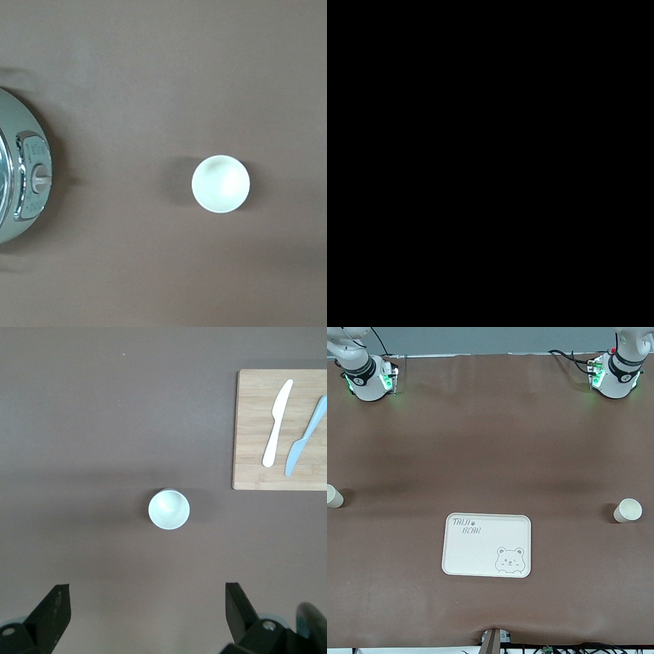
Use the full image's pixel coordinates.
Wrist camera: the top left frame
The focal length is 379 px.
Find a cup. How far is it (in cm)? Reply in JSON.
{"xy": [220, 182], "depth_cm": 53.2}
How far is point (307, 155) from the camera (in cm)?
57.2
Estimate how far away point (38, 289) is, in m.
0.630
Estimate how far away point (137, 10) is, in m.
0.545
